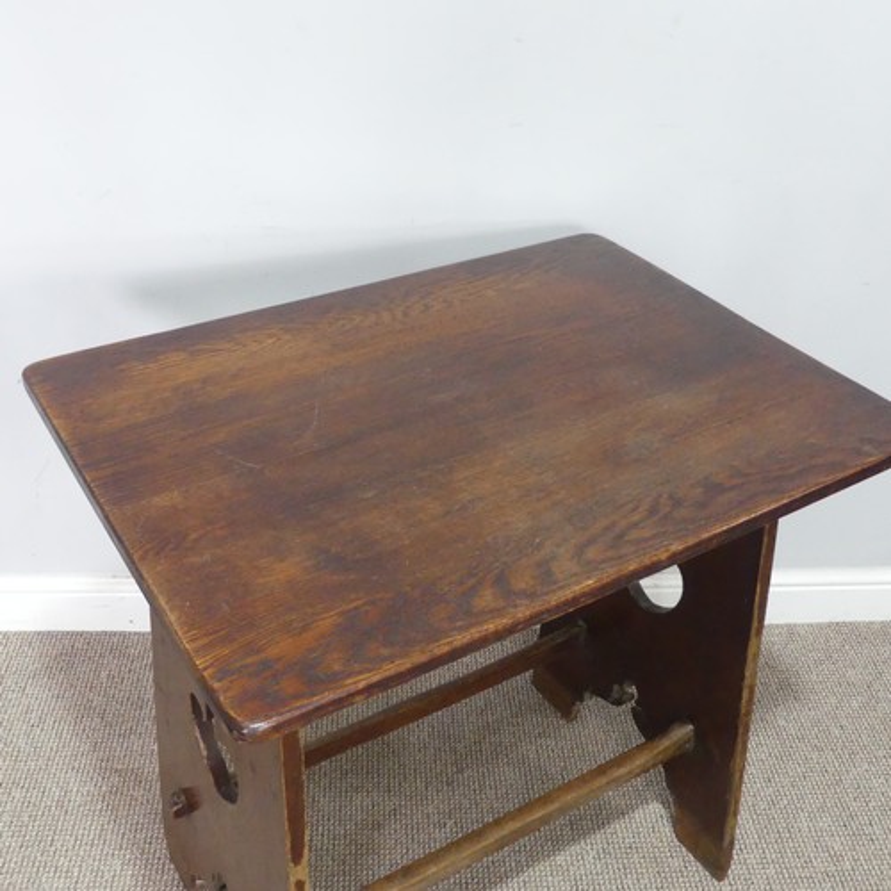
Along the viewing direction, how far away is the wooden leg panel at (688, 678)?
2.35m
